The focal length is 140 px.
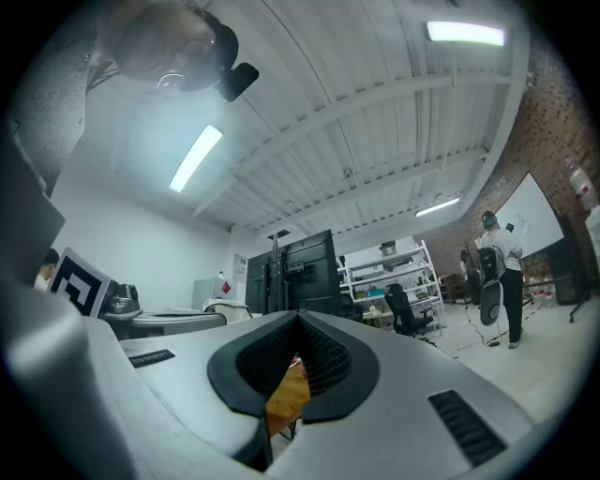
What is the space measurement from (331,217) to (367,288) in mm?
2319

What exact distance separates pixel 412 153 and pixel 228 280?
4.005 meters

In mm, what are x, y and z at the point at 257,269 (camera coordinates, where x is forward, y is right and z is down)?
(1787, -576, 393)

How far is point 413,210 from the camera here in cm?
345.2

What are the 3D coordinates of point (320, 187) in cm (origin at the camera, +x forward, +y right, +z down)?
(261.9, 36.4, -101.6)

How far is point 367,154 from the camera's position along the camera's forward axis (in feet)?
6.500

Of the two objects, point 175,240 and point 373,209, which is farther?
point 373,209

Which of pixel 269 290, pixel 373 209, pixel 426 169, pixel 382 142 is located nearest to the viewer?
pixel 269 290

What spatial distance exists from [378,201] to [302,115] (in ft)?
8.383

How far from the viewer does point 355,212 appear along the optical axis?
3474 millimetres

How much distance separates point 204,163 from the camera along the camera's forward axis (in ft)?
6.035

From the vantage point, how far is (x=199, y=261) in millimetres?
2470

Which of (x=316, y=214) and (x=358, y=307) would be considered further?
(x=316, y=214)

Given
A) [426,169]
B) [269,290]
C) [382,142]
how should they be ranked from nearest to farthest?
[269,290], [382,142], [426,169]

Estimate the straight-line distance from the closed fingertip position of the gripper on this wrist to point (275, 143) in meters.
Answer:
2.035

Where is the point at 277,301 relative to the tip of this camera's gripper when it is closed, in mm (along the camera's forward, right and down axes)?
(1230, -235, 565)

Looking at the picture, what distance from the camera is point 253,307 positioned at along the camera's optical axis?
1566 mm

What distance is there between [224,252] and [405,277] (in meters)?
4.718

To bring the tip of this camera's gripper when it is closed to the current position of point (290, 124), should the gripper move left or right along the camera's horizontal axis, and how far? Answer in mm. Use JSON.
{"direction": "left", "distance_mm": 138}

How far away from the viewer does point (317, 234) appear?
141.2 cm

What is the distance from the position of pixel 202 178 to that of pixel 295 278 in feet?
7.741

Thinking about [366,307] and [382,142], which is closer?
[382,142]

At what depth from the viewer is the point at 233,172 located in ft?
6.329

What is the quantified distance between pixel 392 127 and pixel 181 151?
10.315ft

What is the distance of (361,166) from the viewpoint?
220.8 centimetres

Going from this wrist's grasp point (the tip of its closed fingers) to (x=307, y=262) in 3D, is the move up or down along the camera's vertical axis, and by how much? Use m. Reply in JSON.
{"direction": "down", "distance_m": 0.163}

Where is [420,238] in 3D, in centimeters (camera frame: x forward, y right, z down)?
(371.2, 378.1, -3.3)
